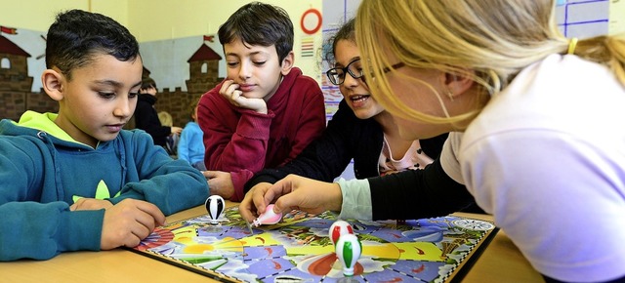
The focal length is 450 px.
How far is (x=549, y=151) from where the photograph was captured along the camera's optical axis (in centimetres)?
35

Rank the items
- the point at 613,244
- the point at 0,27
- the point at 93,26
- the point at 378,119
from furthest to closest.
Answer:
the point at 0,27, the point at 378,119, the point at 93,26, the point at 613,244

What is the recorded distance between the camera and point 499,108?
38 centimetres

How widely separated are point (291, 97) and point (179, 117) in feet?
6.94

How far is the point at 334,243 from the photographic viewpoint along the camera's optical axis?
58 cm

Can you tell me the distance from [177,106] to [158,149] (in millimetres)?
2265

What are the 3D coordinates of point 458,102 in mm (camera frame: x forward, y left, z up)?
(480, -154, 41)

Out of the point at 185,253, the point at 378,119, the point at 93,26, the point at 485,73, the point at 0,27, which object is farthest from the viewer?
the point at 0,27

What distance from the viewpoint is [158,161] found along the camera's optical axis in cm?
101

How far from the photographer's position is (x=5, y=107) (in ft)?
9.33

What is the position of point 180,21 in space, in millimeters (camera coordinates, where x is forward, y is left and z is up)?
(3137, 913, 826)

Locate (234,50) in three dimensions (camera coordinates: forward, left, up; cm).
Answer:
(118, 20, 24)

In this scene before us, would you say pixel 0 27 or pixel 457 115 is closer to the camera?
pixel 457 115

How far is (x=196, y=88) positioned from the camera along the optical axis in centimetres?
307

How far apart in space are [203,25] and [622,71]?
9.43 feet

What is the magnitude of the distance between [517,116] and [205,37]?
9.35ft

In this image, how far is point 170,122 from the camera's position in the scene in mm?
3230

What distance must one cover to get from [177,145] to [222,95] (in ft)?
6.56

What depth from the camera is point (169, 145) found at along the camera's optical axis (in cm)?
315

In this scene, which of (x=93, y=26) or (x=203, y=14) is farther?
(x=203, y=14)

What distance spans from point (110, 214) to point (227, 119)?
658 millimetres

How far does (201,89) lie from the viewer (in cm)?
305

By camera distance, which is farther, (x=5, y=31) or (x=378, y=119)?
(x=5, y=31)
